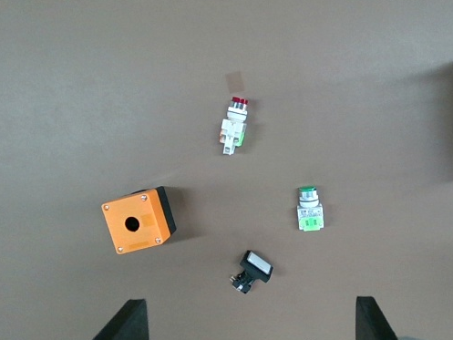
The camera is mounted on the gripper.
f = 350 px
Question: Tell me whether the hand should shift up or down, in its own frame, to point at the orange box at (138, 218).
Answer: down

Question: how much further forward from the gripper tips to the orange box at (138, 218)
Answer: 32.8 cm

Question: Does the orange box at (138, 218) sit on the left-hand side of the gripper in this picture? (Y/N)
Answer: Y

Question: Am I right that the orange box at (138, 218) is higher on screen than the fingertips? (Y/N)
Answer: Y

